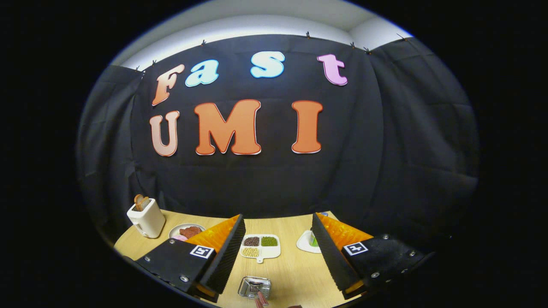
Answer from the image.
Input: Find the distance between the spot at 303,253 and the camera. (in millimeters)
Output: ~395 millimeters
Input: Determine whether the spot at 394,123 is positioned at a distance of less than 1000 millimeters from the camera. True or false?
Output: true
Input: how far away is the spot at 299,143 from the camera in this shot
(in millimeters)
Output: ~709 millimeters
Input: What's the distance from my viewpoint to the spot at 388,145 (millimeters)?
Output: ~649 millimeters
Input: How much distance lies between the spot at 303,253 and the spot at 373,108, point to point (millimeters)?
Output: ~914 millimeters
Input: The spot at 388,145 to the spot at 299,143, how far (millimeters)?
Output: ~563 millimeters
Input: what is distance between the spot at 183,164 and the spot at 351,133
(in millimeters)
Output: ~1006 millimeters
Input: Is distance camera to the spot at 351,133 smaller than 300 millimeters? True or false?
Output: false
